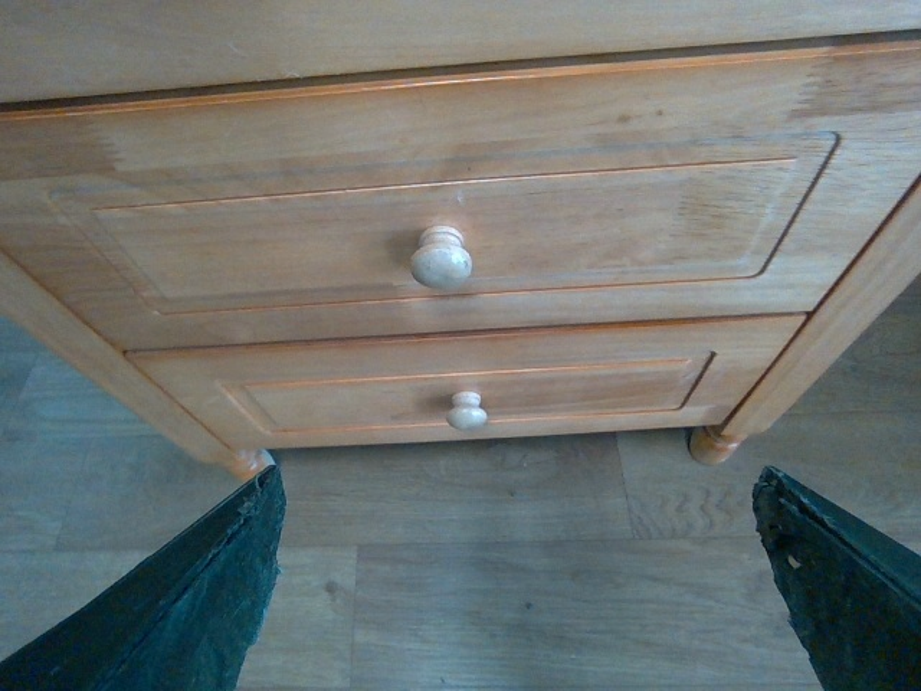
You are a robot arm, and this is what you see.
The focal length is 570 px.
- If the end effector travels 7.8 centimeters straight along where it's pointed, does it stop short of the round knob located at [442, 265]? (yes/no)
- Yes
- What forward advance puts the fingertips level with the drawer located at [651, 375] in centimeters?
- 21.5 centimeters
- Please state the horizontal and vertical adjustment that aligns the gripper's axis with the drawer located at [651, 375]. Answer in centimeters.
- Right by 10.5 centimeters, then down by 11.3 centimeters
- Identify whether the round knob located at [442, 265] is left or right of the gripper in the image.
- Left
